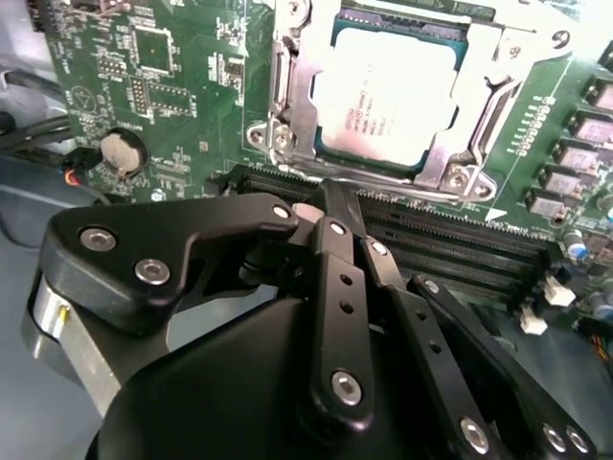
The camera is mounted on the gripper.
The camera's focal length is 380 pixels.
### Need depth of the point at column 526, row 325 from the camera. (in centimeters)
~16.5 cm.

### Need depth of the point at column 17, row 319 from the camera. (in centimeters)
~15.7 cm.

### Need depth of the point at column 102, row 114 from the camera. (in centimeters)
~17.6 cm.

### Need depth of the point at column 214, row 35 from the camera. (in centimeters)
~14.1 cm.

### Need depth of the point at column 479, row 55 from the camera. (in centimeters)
~11.8 cm.

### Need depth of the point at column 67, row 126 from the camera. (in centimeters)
~20.0 cm.

